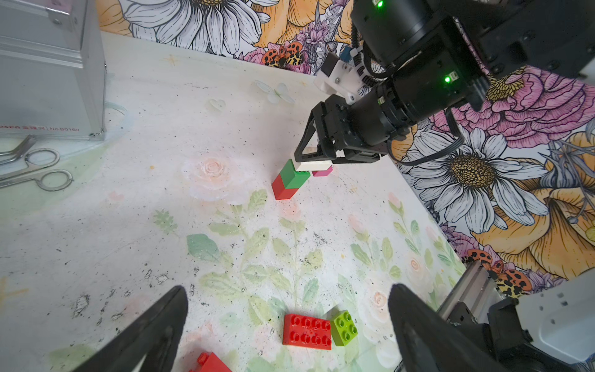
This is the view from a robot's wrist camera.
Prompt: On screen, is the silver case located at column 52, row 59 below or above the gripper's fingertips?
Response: Above

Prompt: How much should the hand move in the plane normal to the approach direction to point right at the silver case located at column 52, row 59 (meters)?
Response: Left by 0.236 m, up by 0.094 m

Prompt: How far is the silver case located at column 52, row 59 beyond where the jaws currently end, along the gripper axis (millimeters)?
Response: 172 mm

